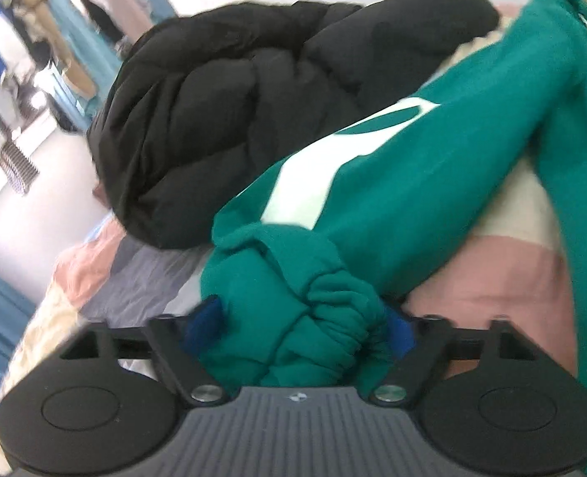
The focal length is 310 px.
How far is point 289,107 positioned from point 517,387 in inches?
10.00

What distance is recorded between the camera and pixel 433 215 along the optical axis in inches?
5.18

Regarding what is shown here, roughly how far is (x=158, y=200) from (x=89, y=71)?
107.6cm

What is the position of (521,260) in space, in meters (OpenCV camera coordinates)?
(0.106, 0.011, 0.116)

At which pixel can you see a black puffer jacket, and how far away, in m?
[238,93], 0.245 m

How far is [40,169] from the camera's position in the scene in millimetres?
1349

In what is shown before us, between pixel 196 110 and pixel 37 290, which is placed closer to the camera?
pixel 196 110

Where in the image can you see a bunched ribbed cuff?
(300, 300)

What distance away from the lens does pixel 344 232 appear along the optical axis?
0.460 ft

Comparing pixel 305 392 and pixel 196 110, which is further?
pixel 196 110

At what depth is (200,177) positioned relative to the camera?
0.236 meters

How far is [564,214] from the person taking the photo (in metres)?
0.100

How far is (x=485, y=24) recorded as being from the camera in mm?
297

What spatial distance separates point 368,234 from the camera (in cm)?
13.7

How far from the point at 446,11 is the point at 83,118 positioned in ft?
4.081

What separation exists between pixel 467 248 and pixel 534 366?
84 millimetres

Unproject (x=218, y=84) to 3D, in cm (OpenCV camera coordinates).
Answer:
(-6.7, -13.5, 24.5)

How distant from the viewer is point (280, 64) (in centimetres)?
27.8

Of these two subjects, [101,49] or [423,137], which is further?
[101,49]
